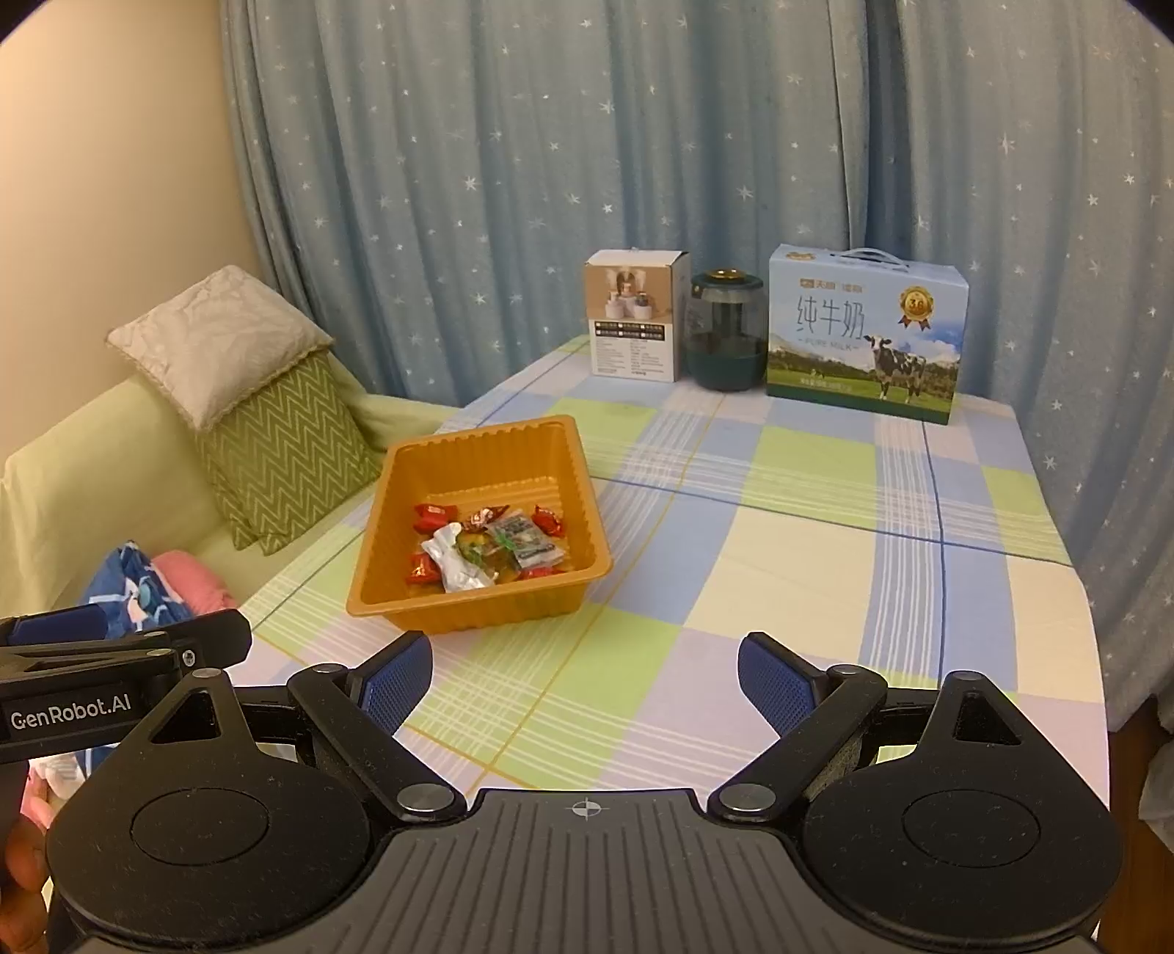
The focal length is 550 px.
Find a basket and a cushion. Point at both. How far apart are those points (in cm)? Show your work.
Basket: pixel (527, 465), depth ≈ 62.9 cm
Cushion: pixel (226, 336), depth ≈ 101.2 cm
Difference in the image plane ≈ 82.6 cm
Depth difference = 101.2 - 62.9 = 38.3 cm
Straight-line distance = sqrt(difference in the image plane^2 + depth difference^2) = sqrt(82.6^2 + 38.3^2) = 91.0 cm
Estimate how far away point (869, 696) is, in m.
0.08
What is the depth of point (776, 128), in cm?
65.3
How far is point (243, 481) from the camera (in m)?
1.07
